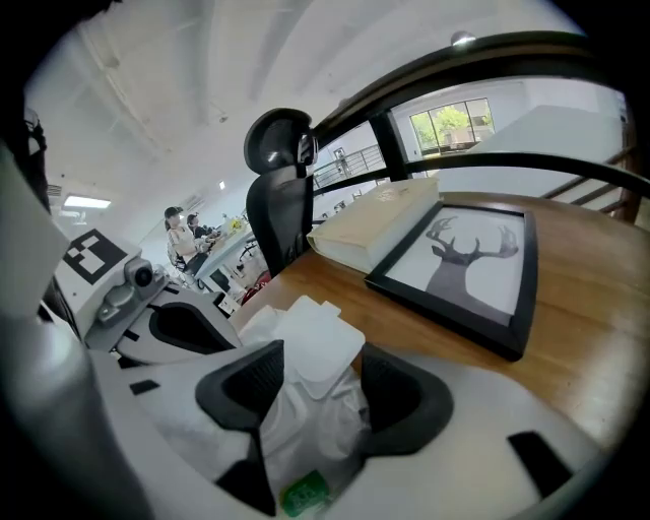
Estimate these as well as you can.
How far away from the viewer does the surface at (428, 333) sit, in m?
0.104 meters.
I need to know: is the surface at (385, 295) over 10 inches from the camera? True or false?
False.
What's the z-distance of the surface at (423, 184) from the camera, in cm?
21.8 centimeters.
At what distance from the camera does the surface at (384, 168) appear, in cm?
40.3 centimeters.
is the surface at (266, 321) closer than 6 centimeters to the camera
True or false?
False.
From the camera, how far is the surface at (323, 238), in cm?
23.7 centimeters.
